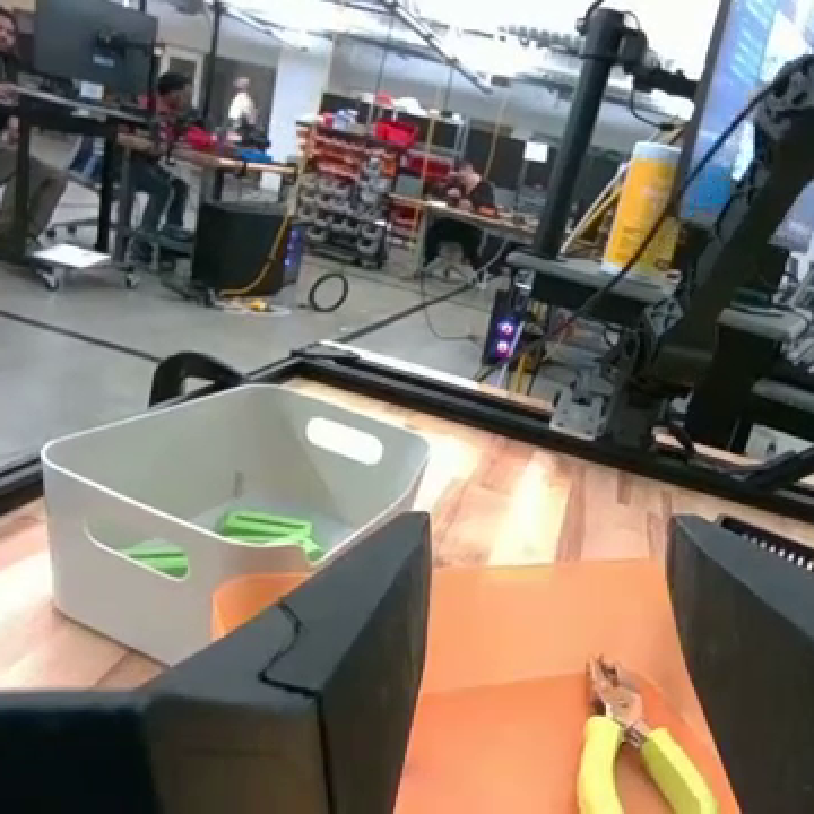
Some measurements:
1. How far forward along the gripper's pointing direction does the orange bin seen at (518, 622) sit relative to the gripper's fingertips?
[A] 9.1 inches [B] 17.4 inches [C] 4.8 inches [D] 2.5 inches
[A] 9.1 inches
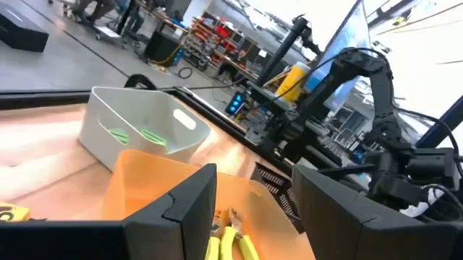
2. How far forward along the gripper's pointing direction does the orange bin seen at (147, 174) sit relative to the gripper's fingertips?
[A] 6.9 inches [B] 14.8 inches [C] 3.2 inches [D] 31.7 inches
[A] 6.9 inches
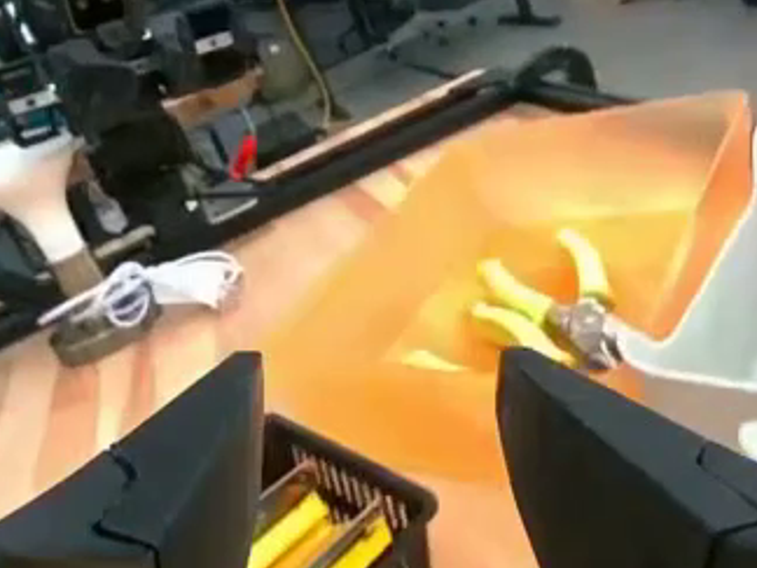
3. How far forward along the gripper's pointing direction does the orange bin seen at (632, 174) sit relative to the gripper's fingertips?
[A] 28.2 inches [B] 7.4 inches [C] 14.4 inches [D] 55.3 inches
[C] 14.4 inches
